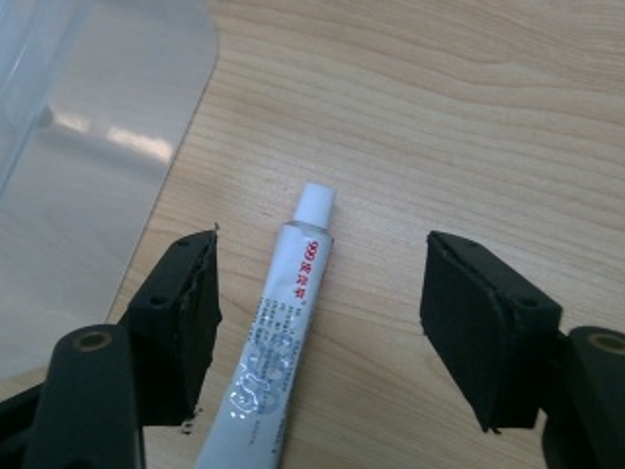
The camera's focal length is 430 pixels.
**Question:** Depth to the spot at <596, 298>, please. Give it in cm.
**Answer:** Around 17.6 cm.

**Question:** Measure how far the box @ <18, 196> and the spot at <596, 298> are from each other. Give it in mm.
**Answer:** I'd say 253 mm.

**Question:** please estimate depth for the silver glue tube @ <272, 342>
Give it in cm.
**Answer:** It's 16.0 cm away.

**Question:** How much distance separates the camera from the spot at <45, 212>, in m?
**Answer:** Roughly 0.185 m from the viewpoint.

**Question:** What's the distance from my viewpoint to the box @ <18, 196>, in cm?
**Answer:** I'd say 18.6 cm.

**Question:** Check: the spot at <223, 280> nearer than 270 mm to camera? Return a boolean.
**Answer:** True

